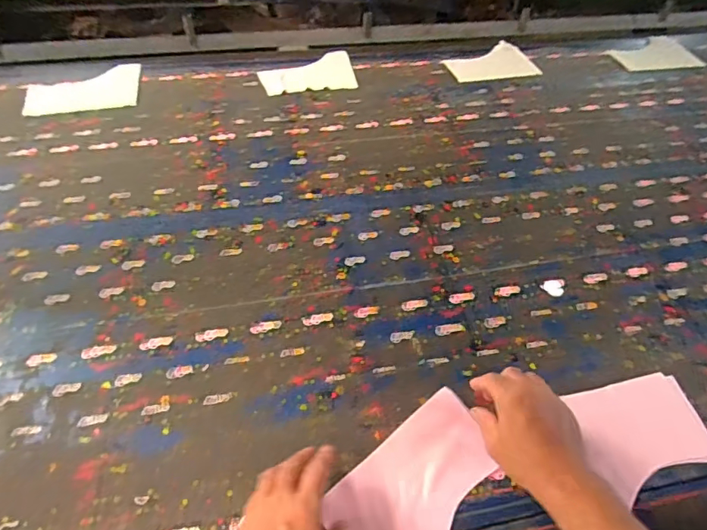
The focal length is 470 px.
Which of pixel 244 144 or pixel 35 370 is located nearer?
pixel 35 370

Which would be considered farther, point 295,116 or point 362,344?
point 295,116

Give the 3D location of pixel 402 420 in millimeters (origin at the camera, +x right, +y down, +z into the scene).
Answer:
(63, 199, 603)

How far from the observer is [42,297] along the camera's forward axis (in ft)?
2.36

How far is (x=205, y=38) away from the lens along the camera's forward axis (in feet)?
4.19

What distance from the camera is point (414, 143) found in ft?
3.29

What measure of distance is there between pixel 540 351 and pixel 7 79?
4.458ft

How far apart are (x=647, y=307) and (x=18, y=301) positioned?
0.97 meters

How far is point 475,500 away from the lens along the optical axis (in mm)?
552

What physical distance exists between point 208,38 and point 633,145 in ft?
3.57

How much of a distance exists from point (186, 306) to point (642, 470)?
65.1 centimetres

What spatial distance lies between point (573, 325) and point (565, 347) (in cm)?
4.6

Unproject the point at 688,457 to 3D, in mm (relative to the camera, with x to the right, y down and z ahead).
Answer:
(419, 241, 590)

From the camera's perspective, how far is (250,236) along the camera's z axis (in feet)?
2.66

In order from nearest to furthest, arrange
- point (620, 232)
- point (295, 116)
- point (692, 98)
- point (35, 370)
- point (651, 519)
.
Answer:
point (651, 519) < point (35, 370) < point (620, 232) < point (295, 116) < point (692, 98)

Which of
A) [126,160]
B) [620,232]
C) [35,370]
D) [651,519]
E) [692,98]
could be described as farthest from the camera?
[692,98]

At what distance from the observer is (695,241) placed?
0.84m

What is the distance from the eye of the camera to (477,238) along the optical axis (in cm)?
82.2

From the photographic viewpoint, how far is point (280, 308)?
2.341ft

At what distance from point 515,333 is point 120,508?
1.841ft

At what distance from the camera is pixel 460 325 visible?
27.68 inches

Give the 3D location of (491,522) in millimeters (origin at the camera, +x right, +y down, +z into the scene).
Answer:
(159, 296, 542)

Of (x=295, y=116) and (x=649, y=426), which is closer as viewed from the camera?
(x=649, y=426)
